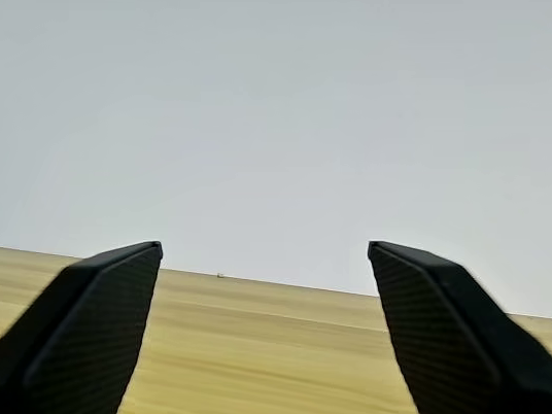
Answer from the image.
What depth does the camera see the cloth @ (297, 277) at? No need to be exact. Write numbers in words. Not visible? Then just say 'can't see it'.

can't see it

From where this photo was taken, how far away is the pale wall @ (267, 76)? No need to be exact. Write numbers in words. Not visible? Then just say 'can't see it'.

Seven hundred fifty-one millimetres.

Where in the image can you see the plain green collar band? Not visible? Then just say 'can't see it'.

can't see it

